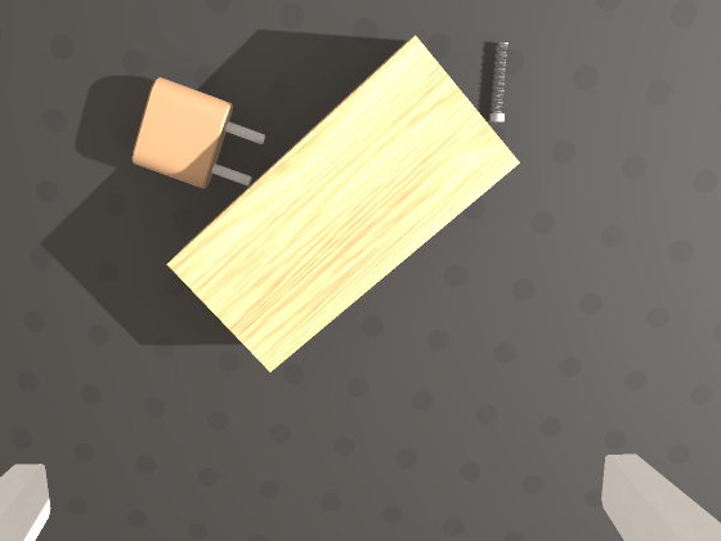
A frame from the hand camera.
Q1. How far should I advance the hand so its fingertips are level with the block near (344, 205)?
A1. 20.8 cm

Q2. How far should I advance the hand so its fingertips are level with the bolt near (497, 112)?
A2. 23.8 cm

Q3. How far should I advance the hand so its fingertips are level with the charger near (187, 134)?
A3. 22.9 cm

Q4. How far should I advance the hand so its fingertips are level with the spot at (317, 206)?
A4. 20.8 cm

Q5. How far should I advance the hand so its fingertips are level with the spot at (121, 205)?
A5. 24.8 cm

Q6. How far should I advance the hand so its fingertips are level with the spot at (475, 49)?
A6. 24.3 cm

